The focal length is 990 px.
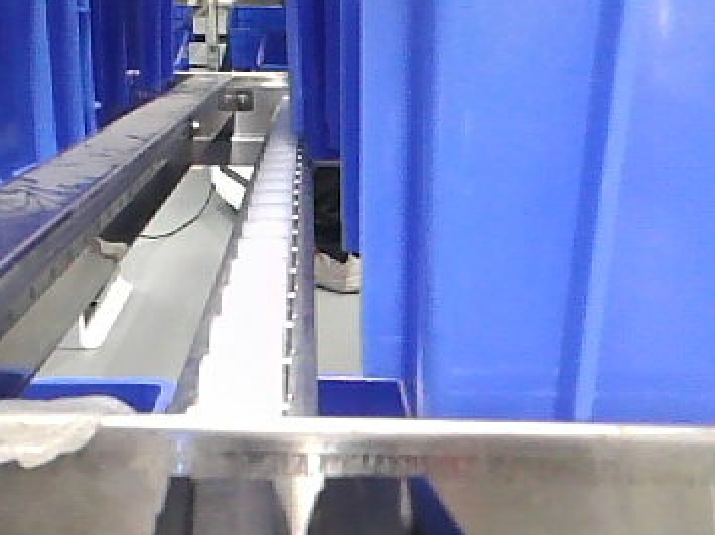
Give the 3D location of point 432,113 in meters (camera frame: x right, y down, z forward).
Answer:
(0.015, -0.030, 0.199)

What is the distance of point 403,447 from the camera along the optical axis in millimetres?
182

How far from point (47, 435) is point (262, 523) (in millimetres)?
95

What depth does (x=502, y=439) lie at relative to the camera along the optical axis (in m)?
0.182

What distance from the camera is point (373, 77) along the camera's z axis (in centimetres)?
22.9

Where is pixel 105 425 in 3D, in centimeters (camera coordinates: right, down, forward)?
(-4.5, 2.8, 17.6)

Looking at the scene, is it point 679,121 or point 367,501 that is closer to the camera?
point 367,501

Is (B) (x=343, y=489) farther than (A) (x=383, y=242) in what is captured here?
No

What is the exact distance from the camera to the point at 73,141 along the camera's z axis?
1.864 feet

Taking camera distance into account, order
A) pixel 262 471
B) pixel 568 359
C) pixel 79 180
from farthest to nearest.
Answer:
1. pixel 79 180
2. pixel 568 359
3. pixel 262 471

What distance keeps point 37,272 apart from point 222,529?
28.6 cm

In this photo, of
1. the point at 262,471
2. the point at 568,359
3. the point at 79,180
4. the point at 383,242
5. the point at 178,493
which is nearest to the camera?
the point at 178,493

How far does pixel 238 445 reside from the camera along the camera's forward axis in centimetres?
18.6

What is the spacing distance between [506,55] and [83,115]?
1.490ft

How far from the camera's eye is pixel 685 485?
7.39 inches

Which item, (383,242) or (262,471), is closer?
(262,471)

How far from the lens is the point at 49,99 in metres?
0.486

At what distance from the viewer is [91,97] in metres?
0.622

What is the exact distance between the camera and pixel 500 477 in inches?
7.26

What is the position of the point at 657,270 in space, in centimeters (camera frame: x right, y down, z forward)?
(5.9, 0.1, 20.2)

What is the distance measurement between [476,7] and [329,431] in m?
0.083

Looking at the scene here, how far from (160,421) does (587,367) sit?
0.087 m
